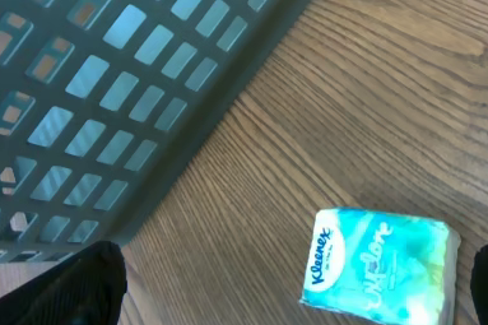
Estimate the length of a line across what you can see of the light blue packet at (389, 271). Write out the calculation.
Physical span ≈ 7.3 cm
Edges: (310, 257), (454, 284)
Span in the image = √((454 − 310)² + (284 − 257)²) = 147 px
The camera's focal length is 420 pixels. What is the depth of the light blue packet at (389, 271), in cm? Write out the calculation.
Depth = focal length × physical span / span in the image = 420 × 7.3 / 147 = 20.9 cm
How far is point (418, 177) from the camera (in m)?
0.238
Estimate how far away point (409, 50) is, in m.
0.275
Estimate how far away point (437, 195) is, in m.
0.229
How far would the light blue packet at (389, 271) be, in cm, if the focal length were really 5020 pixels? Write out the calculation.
Depth = focal length × physical span / span in the image = 5020 × 7.3 / 147 = 249.3 cm
